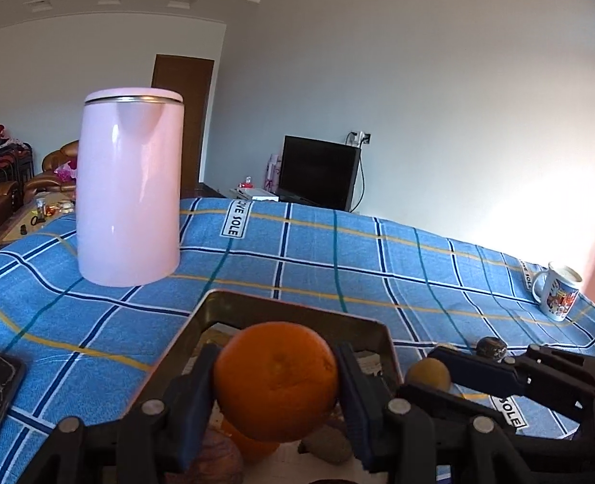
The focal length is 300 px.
As for the point at (476, 230) and the point at (169, 84), the farther away is the point at (169, 84).
As for the point at (178, 450) and the point at (461, 65), the farther away is the point at (461, 65).
As for the point at (295, 98) and the point at (108, 260), the farther away is the point at (295, 98).
The point at (178, 450) and the point at (461, 65) are 1.76 metres apart.
Relative to the camera, the point at (263, 81) sits at a depth of 2.80 metres.
